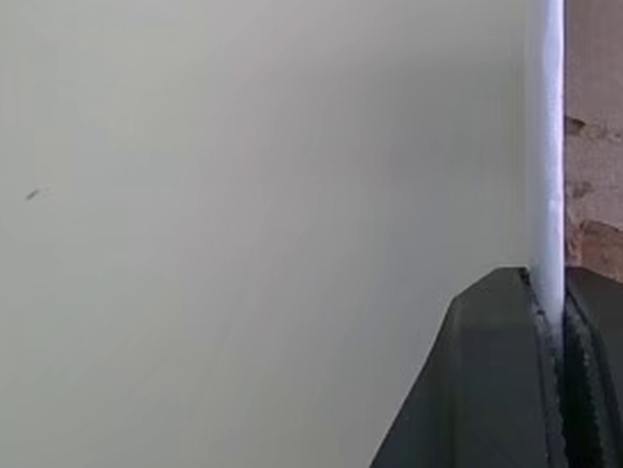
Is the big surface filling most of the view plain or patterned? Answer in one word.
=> Plain
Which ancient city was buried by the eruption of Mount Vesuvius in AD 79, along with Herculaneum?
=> Pompeii was buried by that eruption.
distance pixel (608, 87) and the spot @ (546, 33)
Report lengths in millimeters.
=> 20
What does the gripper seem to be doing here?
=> It seems to be gripping the edge of a large, flat, pale panel or door.
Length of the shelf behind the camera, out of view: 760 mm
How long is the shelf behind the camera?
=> The shelf behind the camera is 760 mm long.
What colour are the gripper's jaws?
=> The gripper's jaws are dark grey, almost black.
